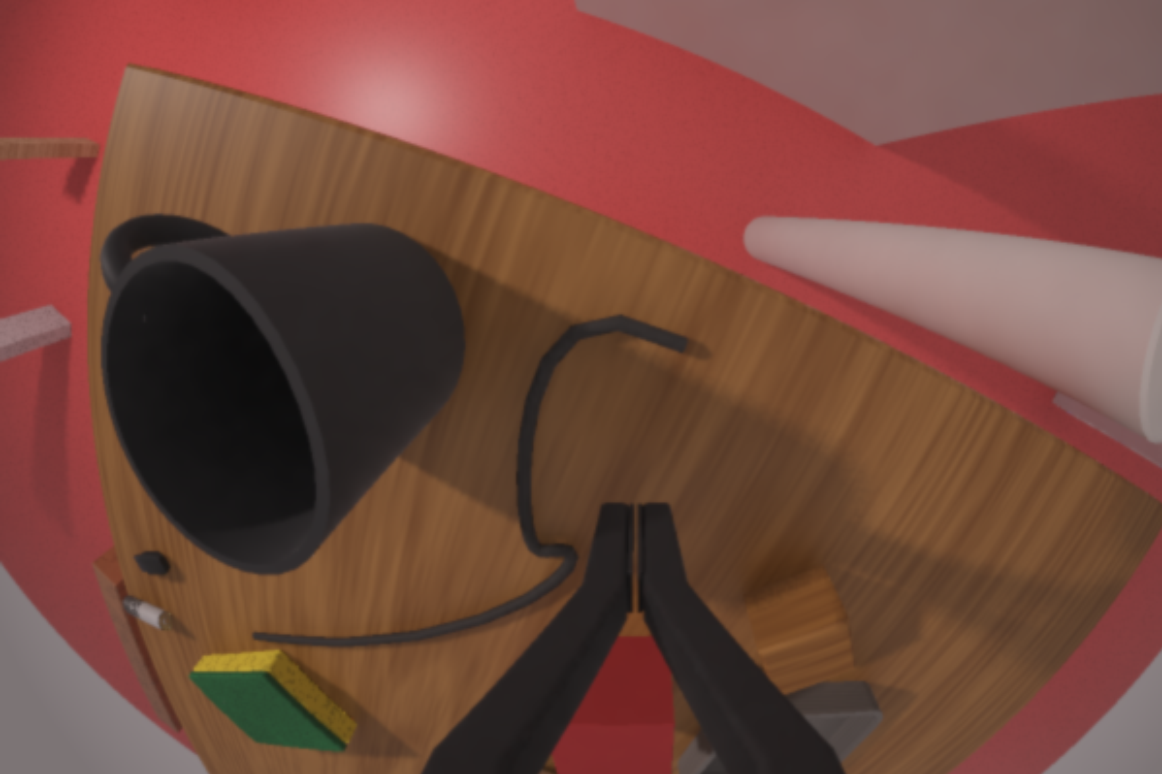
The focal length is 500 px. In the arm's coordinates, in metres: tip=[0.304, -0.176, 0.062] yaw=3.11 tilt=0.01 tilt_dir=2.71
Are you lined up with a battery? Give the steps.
Battery: pixel (148, 613)
Where the gripper would land: (634, 452)
Error right in the image ≈ -0.325 m
Error up in the image ≈ -0.150 m
Image right, in the arm's axes = (cos(yaw), sin(yaw)) = (cos(3.11), sin(3.11)) = (-1.000, 0.032)
Image up, in the arm's axes = (-sin(yaw), cos(yaw)) = (-0.032, -1.000)
Move = error right * image right + error up * image up = -0.325 * (-1.000, 0.032) + (-0.150) * (-0.032, -1.000) = (0.330, 0.140) m
Target = tip + move = (0.304, -0.176) + (0.330, 0.140) = (0.634, -0.036) m
Distance to move = sqrt(0.330^2 + 0.140^2) = 0.358 m
Lined up (within 0.02 m)? 0.358 >= 0.02, so no
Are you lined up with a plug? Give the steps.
Plug: pixel (152, 563)
Where the gripper would land: (634, 452)
Error right in the image ≈ -0.282 m
Error up in the image ≈ -0.096 m
Image right, in the arm's axes = (cos(yaw), sin(yaw)) = (cos(3.11), sin(3.11)) = (-1.000, 0.032)
Image up, in the arm's axes = (-sin(yaw), cos(yaw)) = (-0.032, -1.000)
Move = error right * image right + error up * image up = -0.282 * (-1.000, 0.032) + (-0.096) * (-0.032, -1.000) = (0.285, 0.087) m
Target = tip + move = (0.304, -0.176) + (0.285, 0.087) = (0.589, -0.089) m
Distance to move = sqrt(0.285^2 + 0.087^2) = 0.298 m
Lined up (within 0.02 m)? 0.298 >= 0.02, so no
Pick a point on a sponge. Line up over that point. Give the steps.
Sponge: pixel (274, 701)
Where the gripper would land: (634, 452)
Error right in the image ≈ -0.201 m
Error up in the image ≈ -0.165 m
Image right, in the arm's axes = (cos(yaw), sin(yaw)) = (cos(3.11), sin(3.11)) = (-1.000, 0.032)
Image up, in the arm's axes = (-sin(yaw), cos(yaw)) = (-0.032, -1.000)
Move = error right * image right + error up * image up = -0.201 * (-1.000, 0.032) + (-0.165) * (-0.032, -1.000) = (0.206, 0.159) m
Target = tip + move = (0.304, -0.176) + (0.206, 0.159) = (0.510, -0.017) m
Distance to move = sqrt(0.206^2 + 0.159^2) = 0.260 m
Lined up before the move (within 0.02 m)? 0.260 >= 0.02, so no
